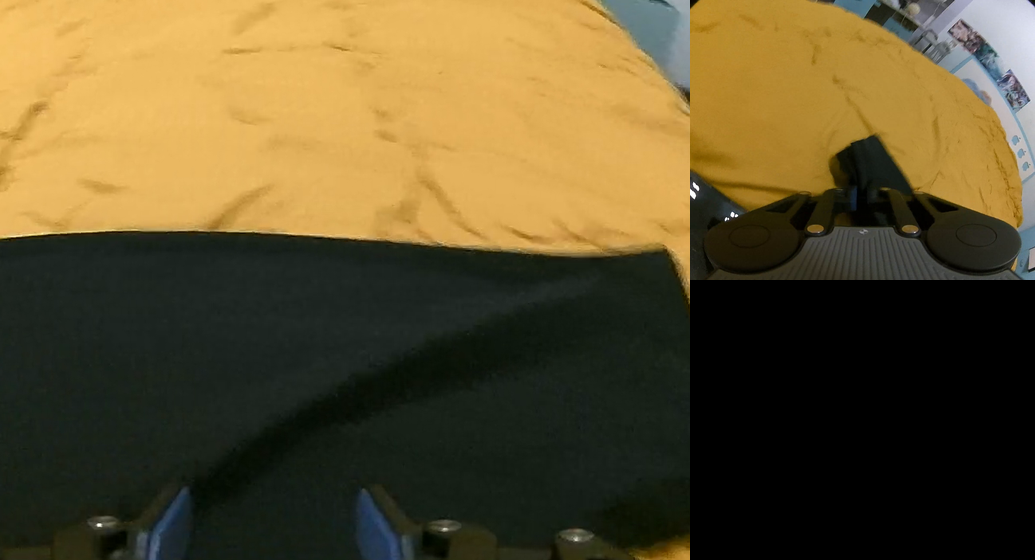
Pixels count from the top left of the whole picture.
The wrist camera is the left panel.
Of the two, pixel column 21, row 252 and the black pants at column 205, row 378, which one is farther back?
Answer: Pixel column 21, row 252, by depth.
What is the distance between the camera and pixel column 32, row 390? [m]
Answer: Its depth is about 0.233 m.
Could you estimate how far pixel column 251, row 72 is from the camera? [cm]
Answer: I'd estimate 55.4 cm.
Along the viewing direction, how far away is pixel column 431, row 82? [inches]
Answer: I'd estimate 21.3 in.
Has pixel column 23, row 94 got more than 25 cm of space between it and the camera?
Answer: yes
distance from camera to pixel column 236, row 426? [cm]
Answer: The depth is 22.5 cm.
